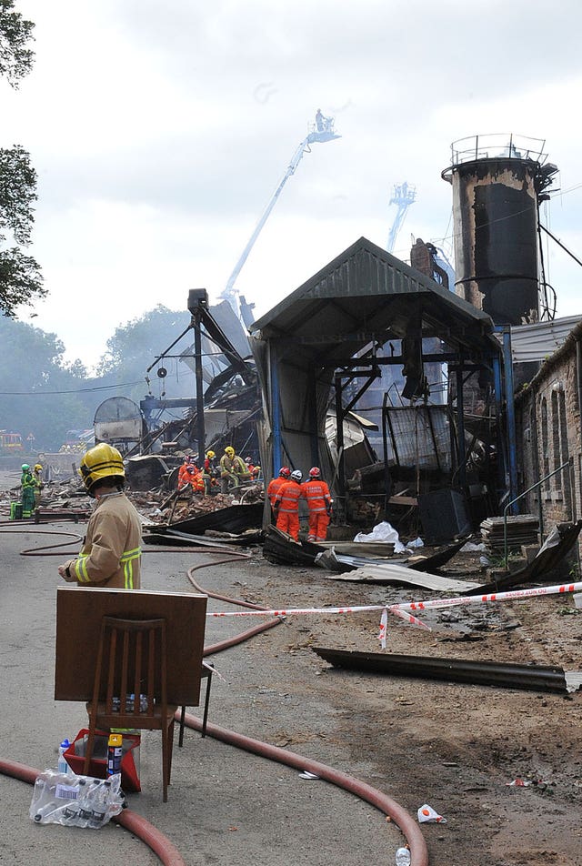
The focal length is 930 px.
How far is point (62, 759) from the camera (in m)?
4.586
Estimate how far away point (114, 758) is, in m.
4.613
